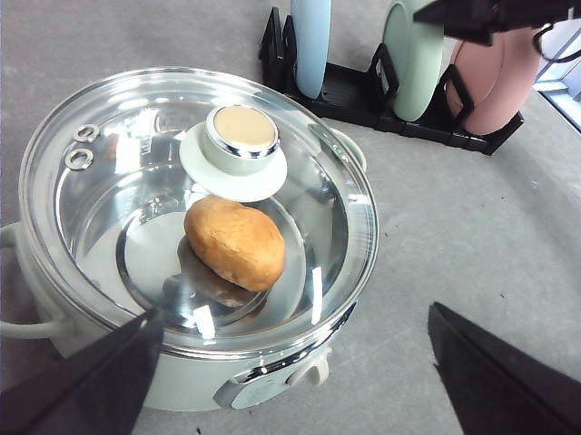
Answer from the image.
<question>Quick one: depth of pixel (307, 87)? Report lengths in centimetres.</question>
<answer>55.2 cm</answer>
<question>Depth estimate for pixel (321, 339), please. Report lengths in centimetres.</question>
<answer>26.4 cm</answer>
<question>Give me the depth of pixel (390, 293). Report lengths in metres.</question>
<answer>0.467 m</answer>
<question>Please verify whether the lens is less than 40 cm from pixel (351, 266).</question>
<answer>yes</answer>
